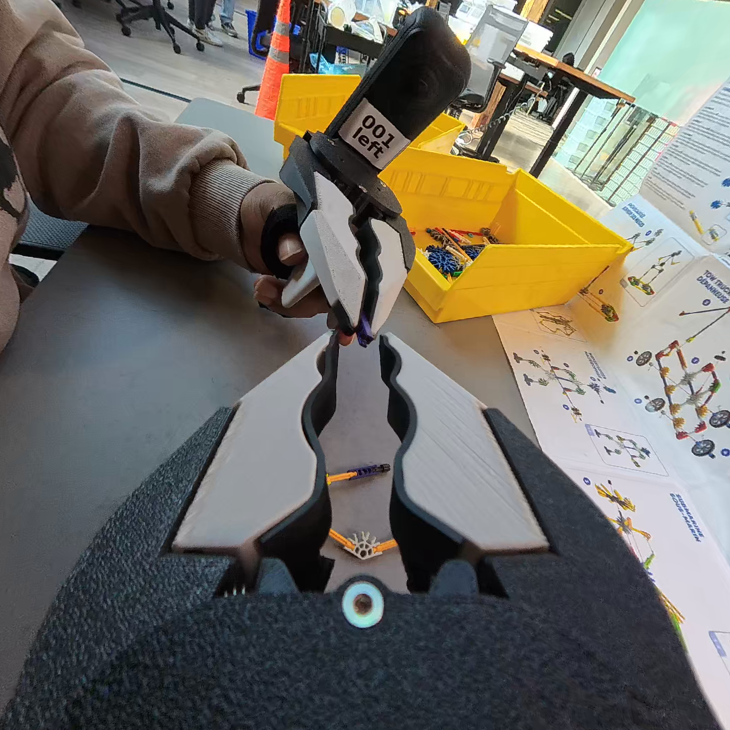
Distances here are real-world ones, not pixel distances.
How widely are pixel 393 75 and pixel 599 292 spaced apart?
40.9 centimetres

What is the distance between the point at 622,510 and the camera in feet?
0.95

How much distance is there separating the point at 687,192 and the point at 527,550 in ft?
1.76

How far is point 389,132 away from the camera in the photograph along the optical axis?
0.23 m

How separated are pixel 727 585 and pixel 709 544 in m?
0.03

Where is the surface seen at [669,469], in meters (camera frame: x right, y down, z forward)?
(0.291, 0.100, 0.342)

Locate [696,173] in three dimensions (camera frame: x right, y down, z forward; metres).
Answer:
(0.372, -0.214, 0.411)

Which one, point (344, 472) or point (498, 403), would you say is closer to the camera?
point (344, 472)

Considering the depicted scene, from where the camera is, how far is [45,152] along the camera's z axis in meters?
0.27

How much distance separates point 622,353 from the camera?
1.416 feet

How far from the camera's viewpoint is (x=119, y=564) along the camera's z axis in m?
0.06

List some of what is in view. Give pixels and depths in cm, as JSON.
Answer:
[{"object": "concrete floor", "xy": [175, 63], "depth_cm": 299.3}, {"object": "grey counter", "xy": [129, 364], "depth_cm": 24.4}]

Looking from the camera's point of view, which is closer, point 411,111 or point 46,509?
point 46,509

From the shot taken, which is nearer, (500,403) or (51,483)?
(51,483)

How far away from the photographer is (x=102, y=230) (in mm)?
324

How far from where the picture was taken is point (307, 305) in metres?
0.26

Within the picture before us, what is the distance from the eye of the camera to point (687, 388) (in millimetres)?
361

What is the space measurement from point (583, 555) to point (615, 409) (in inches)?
15.65
